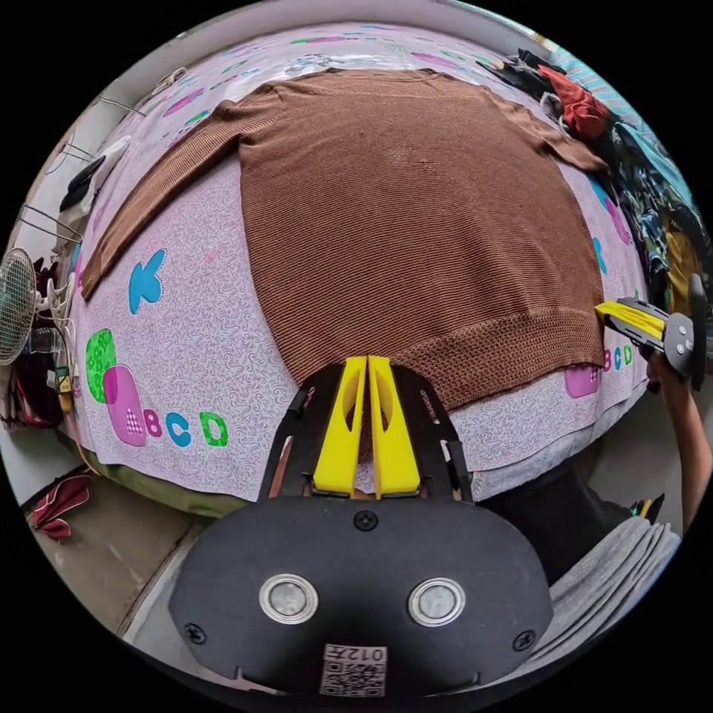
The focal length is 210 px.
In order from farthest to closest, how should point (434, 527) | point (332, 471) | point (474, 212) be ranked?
point (474, 212) → point (332, 471) → point (434, 527)

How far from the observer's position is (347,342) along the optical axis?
18.0 cm

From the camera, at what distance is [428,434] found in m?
0.077

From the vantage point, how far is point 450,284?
17.8cm

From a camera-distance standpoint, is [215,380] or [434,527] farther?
[215,380]

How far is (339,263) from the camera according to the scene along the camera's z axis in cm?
17.5

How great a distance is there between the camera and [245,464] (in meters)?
0.185

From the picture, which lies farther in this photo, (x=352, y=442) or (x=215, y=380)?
(x=215, y=380)

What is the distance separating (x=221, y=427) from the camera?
0.603 feet

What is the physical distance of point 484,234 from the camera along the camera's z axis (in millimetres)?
169

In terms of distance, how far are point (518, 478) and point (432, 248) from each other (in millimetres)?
289

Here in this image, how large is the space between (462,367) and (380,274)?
0.115 metres

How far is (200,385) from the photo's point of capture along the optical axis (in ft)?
0.598

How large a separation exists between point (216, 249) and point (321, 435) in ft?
0.742

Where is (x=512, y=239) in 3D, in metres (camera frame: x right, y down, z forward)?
(0.173, -0.137, 0.171)

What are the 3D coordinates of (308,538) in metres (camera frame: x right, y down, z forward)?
(-0.013, 0.046, 0.042)

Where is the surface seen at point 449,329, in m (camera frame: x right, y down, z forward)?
(0.085, -0.030, 0.181)

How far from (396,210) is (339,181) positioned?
2.69 inches

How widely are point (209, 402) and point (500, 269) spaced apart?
0.328 meters

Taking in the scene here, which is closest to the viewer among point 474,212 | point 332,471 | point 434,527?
point 434,527

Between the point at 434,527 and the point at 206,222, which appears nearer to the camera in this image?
the point at 434,527

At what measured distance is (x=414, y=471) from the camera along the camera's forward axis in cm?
6.5

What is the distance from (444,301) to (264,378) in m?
0.182
